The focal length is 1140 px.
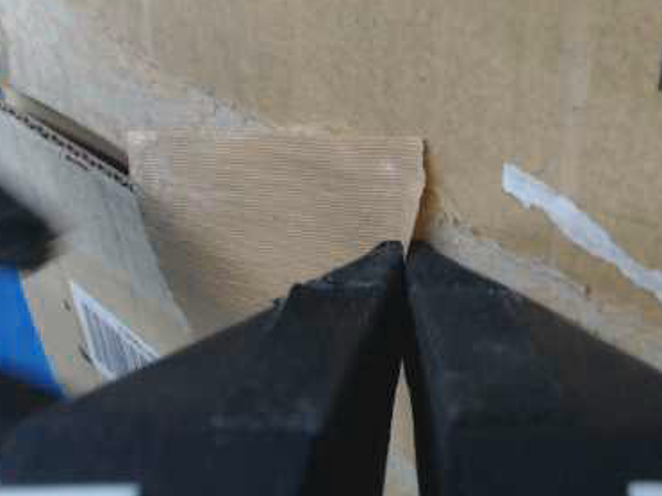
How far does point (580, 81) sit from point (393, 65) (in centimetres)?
3.3

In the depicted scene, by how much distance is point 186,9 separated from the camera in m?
0.19

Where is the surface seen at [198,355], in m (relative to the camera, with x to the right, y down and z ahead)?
(-0.013, 0.010, 0.111)

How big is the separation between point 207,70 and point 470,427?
0.386ft

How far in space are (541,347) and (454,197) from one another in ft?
0.15

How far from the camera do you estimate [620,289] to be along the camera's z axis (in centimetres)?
13.6

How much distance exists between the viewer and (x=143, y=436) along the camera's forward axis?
0.269 ft

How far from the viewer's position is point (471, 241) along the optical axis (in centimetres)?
15.4

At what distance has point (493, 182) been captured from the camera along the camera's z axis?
147mm

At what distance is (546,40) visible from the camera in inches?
5.15

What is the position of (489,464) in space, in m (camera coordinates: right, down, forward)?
(0.011, 0.015, 0.079)

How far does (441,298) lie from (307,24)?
0.178 feet

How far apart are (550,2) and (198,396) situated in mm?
63

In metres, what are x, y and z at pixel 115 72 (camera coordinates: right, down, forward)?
(-0.041, -0.033, 0.218)

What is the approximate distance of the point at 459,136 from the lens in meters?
0.15

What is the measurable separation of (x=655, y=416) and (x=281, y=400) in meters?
0.03

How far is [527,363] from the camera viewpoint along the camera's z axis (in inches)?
4.18

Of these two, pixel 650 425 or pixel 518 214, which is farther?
pixel 518 214

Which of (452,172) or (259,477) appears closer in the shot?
(259,477)

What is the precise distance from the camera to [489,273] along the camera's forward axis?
6.04 inches

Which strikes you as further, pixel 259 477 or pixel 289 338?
pixel 289 338
